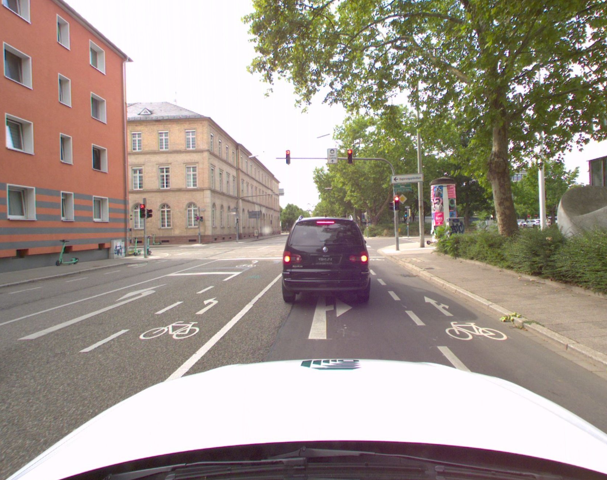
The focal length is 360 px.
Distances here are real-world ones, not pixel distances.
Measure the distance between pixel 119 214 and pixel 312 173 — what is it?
46165 mm

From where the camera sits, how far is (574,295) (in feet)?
20.8

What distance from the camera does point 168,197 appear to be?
39.5m

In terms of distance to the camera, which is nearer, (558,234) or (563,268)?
(563,268)

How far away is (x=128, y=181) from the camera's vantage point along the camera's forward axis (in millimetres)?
22856

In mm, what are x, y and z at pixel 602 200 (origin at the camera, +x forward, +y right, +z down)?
(8355, 7428, -970)

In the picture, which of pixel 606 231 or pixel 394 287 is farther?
pixel 394 287

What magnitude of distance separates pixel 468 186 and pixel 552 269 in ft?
122

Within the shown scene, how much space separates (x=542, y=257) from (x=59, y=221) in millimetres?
19211

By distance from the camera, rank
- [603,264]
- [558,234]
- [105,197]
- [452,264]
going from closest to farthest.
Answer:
[603,264], [558,234], [452,264], [105,197]

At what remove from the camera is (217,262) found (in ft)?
54.7

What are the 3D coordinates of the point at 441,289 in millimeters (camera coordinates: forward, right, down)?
(8394, 3321, 1162)

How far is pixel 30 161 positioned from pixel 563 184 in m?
52.7

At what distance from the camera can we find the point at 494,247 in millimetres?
10427

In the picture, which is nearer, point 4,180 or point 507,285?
point 507,285

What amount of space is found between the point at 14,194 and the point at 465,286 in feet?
58.6

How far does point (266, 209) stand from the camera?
236 ft

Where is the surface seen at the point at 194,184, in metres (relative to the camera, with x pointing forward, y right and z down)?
(45.46, -13.66, -6.99)

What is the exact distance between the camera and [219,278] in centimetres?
1102

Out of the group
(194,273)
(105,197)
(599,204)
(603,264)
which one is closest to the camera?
(603,264)

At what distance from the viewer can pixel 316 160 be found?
20.9 meters

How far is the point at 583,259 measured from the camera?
20.6ft

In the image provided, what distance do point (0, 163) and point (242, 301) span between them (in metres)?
13.1
